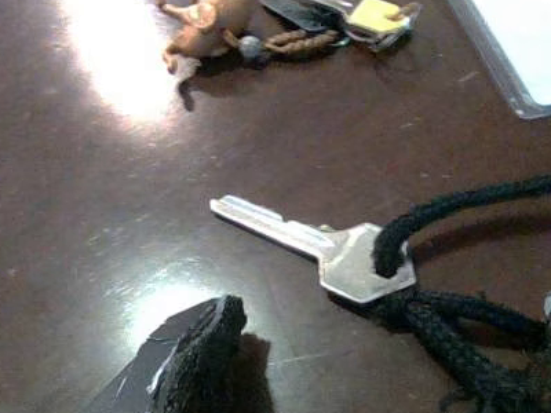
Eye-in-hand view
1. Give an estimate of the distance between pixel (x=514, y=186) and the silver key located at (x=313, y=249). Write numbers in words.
Five centimetres.
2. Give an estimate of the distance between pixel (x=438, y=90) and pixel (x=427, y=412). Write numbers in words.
Nine centimetres.
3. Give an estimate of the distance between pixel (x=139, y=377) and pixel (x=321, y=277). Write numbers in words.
Five centimetres.
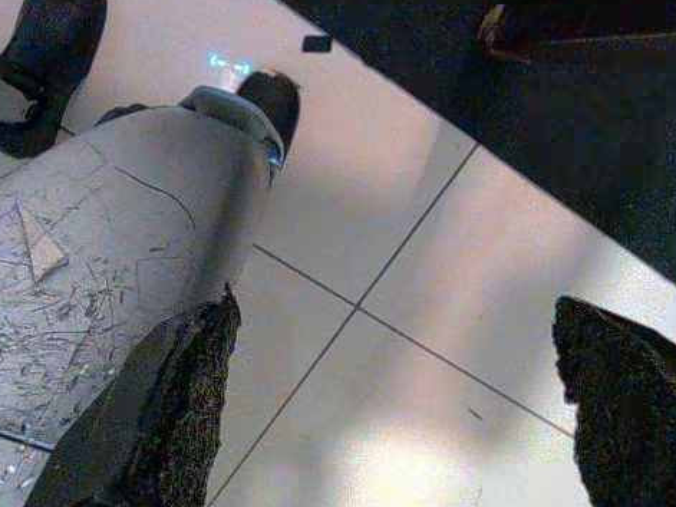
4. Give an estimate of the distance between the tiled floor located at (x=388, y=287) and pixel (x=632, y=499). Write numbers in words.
Sixty centimetres.
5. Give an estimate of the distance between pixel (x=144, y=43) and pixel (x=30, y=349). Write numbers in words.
Fifty-five centimetres.
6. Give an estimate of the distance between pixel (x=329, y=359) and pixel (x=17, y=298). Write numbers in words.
Sixty-two centimetres.
